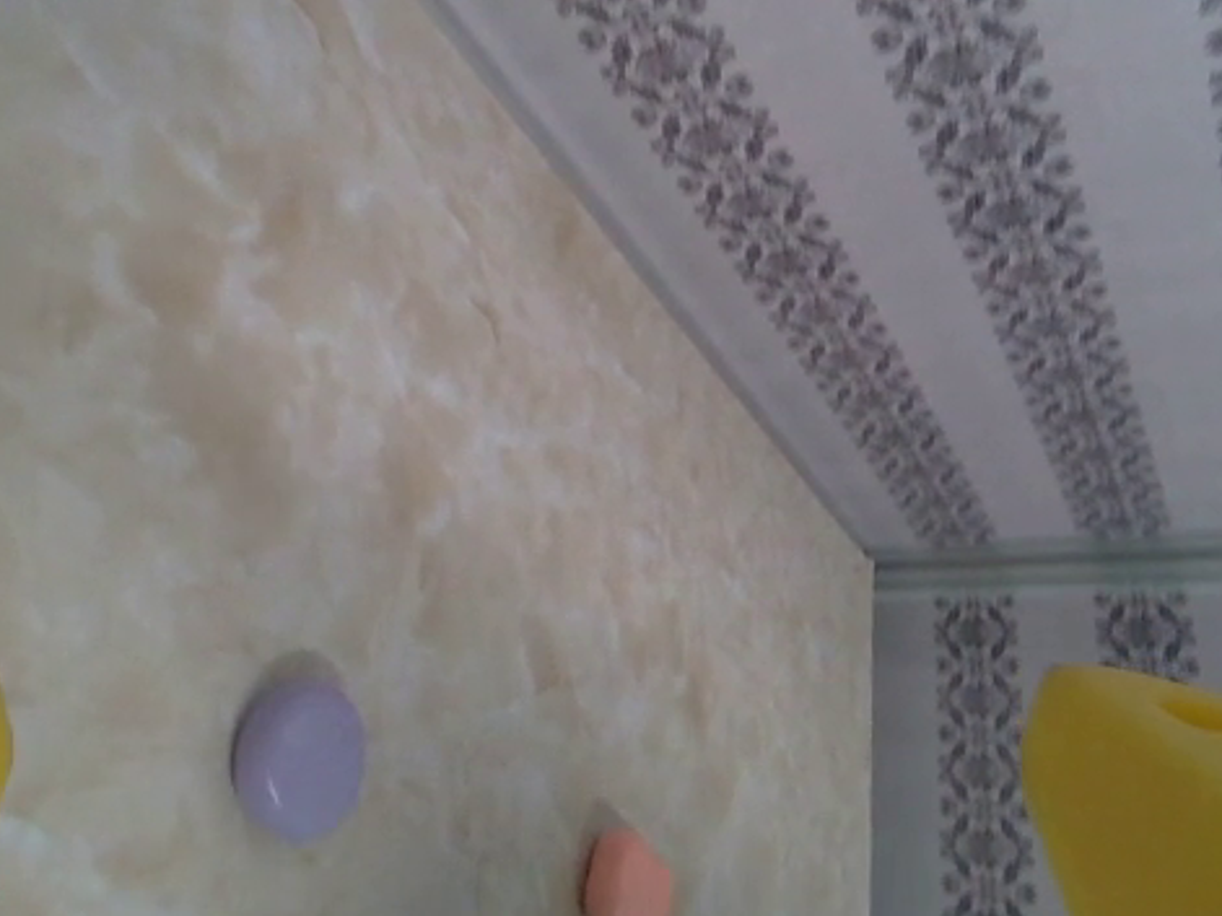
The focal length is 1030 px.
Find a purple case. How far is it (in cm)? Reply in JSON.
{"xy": [299, 751], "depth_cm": 32.6}
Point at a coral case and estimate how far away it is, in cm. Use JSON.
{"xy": [629, 886], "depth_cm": 47.1}
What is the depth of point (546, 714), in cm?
47.2
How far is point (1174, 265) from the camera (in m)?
0.590
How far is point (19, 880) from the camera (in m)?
0.265
